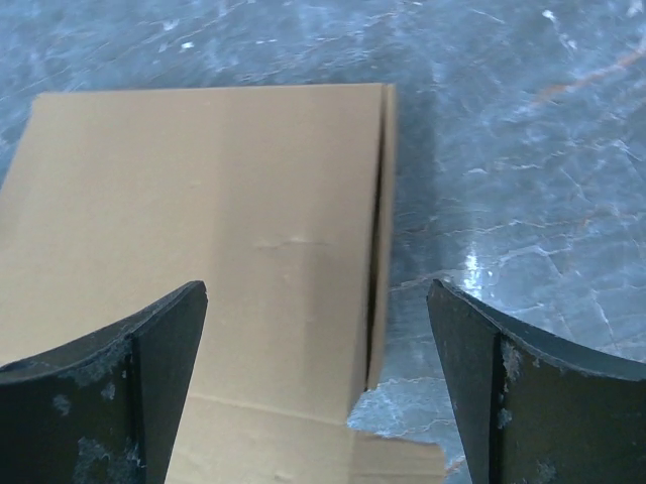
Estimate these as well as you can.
In the gripper's forward direction, the gap from the tips to the box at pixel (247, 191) measures 8 centimetres.
The left/right gap between the gripper fingers and the box measures 4 centimetres left.
